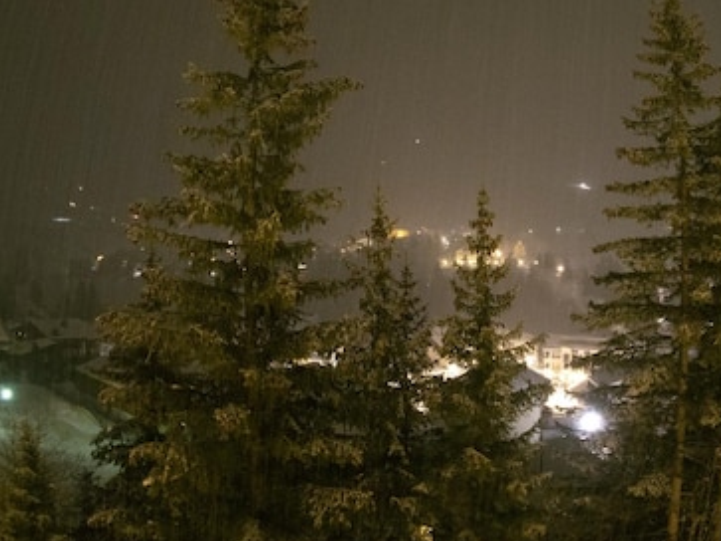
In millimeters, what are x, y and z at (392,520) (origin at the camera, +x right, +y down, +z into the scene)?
(635, 4685, 14174)

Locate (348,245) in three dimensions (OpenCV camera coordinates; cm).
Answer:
(-21, -50, 1396)

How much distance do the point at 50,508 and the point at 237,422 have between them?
807 cm

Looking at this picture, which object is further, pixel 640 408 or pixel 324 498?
pixel 640 408

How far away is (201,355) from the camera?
1107cm

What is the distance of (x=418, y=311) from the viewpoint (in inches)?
645

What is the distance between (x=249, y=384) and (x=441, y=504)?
512cm

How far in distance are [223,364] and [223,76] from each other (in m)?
4.29

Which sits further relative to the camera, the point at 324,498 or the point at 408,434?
the point at 408,434

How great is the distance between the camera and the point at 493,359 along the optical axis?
1363cm

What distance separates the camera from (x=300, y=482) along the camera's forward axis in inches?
483

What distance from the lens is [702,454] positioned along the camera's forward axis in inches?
562

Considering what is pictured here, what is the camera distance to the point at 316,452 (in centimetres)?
1109

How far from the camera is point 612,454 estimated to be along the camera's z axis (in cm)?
1567

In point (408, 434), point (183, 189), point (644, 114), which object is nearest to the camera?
point (183, 189)

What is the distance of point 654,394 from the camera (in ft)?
47.3

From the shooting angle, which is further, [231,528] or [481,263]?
[481,263]

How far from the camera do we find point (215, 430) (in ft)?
36.6

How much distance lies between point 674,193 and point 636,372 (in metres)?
3.59

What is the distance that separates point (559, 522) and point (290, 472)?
704 centimetres

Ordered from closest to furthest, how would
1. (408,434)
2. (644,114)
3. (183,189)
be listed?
1. (183,189)
2. (644,114)
3. (408,434)

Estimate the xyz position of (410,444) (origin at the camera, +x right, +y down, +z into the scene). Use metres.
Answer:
(1.09, 3.66, 15.72)

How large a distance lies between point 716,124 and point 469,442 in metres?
7.64
